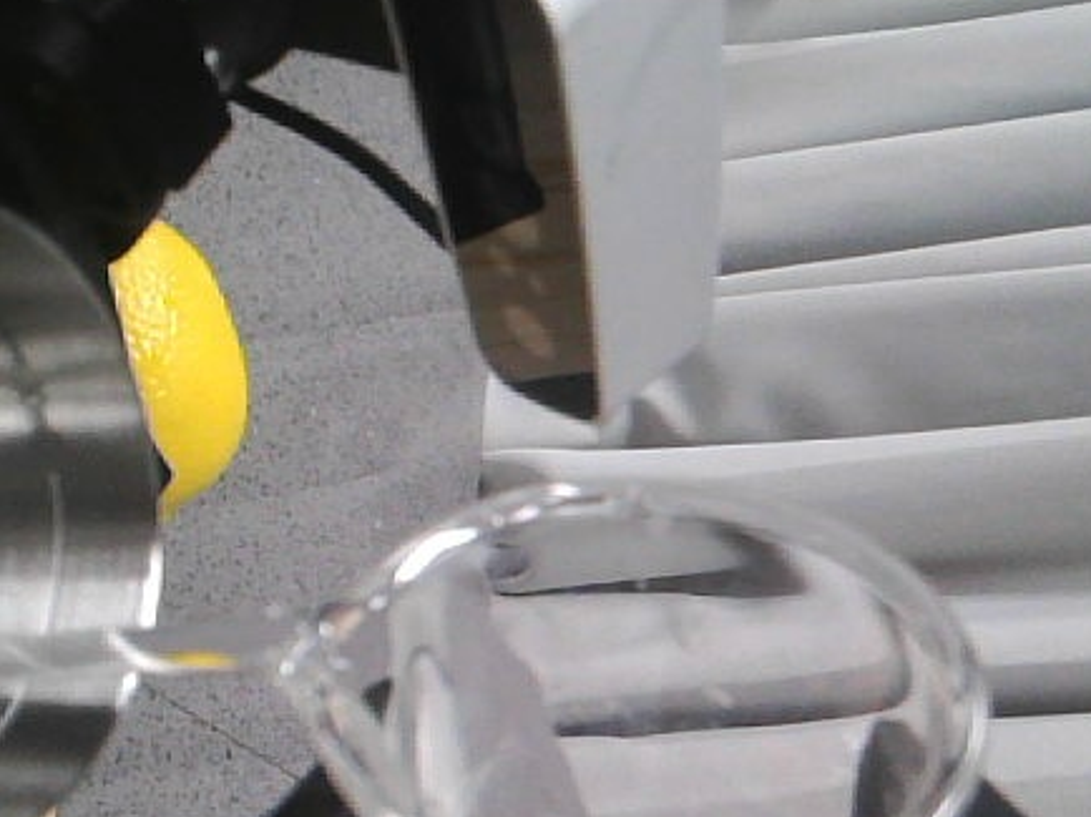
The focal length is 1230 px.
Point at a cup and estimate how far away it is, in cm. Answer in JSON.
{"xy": [649, 737], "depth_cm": 13.0}
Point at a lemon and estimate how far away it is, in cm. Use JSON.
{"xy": [184, 353], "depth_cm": 30.6}
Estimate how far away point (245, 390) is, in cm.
33.6
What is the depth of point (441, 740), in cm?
10.8
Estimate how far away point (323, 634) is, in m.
0.098
